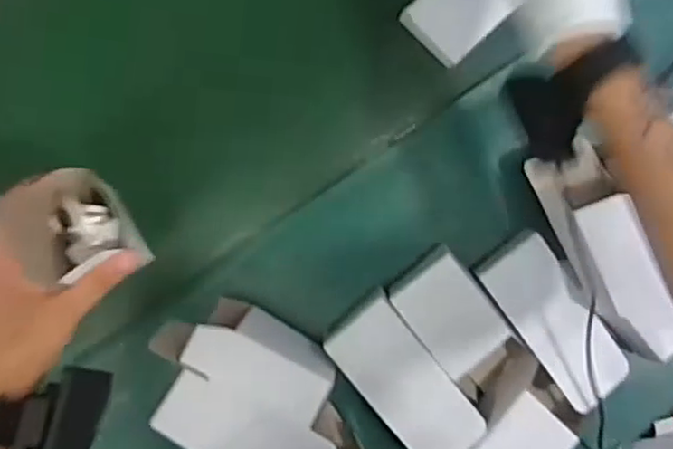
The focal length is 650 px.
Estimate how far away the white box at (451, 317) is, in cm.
56.1
